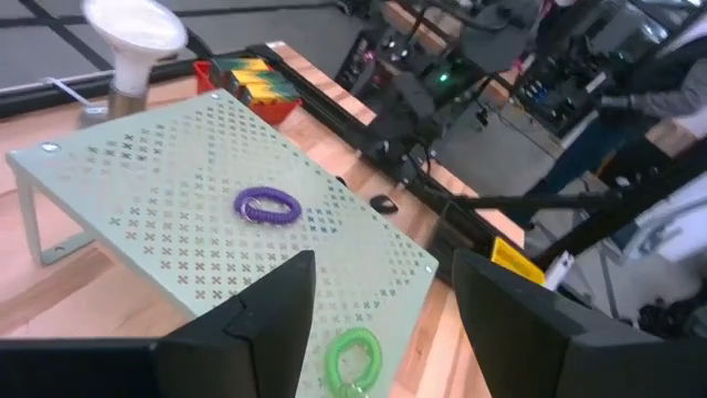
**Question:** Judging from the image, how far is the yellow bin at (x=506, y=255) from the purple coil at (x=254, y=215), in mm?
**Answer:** About 525mm.

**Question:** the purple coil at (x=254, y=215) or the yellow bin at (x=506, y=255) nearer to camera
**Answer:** The purple coil.

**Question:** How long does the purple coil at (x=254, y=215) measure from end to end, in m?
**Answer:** About 0.060m.

